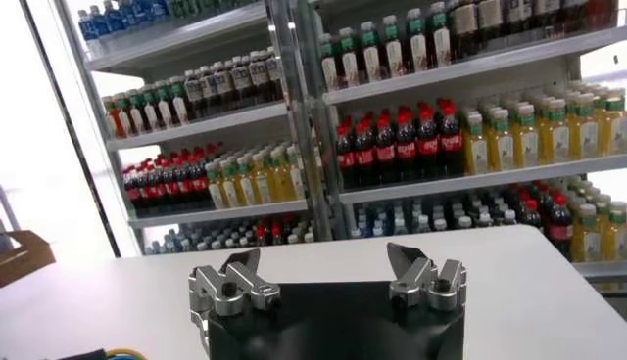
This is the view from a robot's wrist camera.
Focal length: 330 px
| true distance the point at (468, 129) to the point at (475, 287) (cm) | 75.9 |
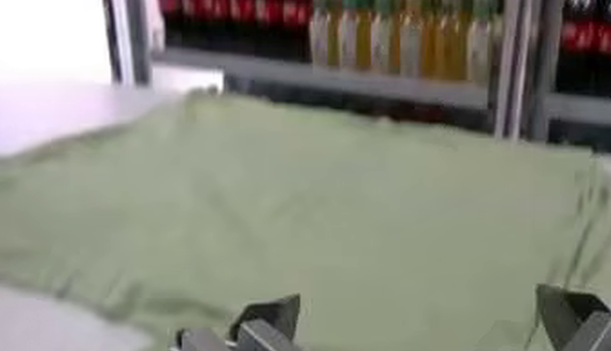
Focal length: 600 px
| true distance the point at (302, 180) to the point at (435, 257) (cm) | 13.5 |
